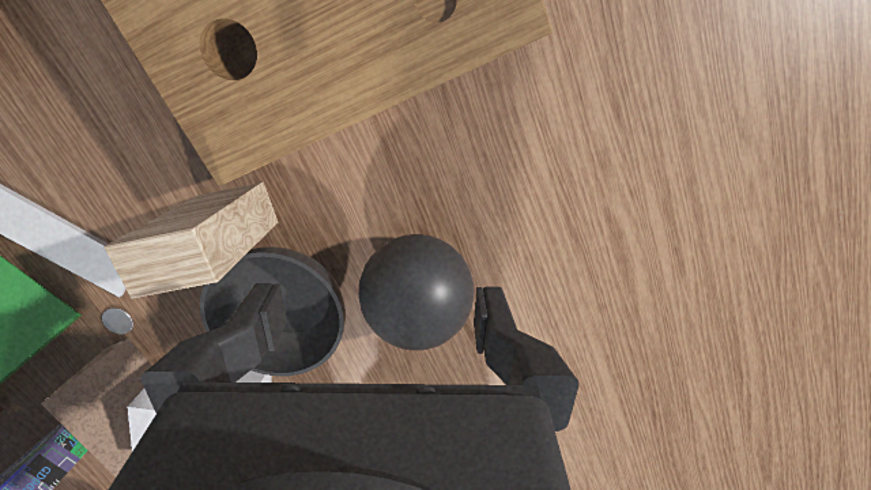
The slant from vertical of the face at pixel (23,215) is 90 degrees.
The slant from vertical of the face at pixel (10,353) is 44 degrees.
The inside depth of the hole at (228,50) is 3.5 centimeters.
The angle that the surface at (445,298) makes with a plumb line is 54 degrees.
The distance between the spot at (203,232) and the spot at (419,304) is 10.5 centimeters.
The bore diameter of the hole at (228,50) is 2.4 centimeters.
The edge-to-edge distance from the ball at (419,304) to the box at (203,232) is 6.0 centimeters.
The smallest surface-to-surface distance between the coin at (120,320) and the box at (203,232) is 9.0 centimeters.
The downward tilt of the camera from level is 68 degrees.
